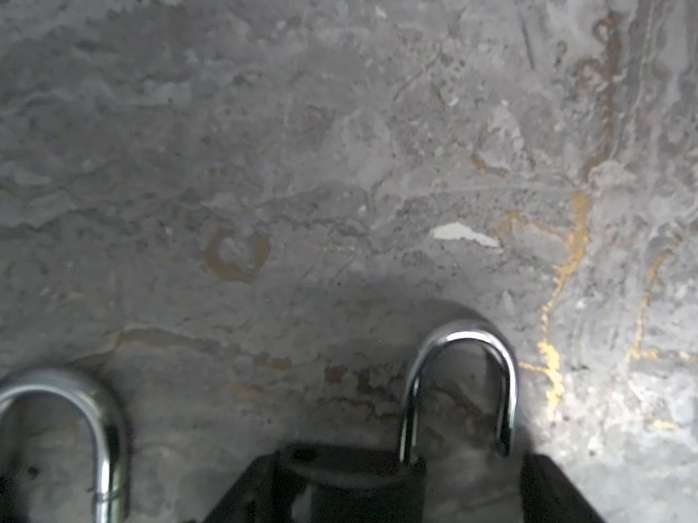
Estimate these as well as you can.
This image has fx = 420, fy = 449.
How far does the camera sit from the chrome shackle near (462,333)? Measure in millimeters. Leave out the unit. -> 91
Guess how far the surface at (306,337) is from the lens. Measure in millimeters. Leave out the unit. -> 98
Let me know the depth of the surface at (693,408). Measure in millimeters. Leave out the unit. -> 87
Estimate depth: the surface at (301,218). Measure in millimeters. Leave out the unit. -> 95
Depth estimate for the surface at (479,119), please. Measure in millimeters. Leave out the unit. -> 87
Can you tell how far the surface at (265,45) is from the camera? Measure in millimeters. Leave out the unit. -> 92
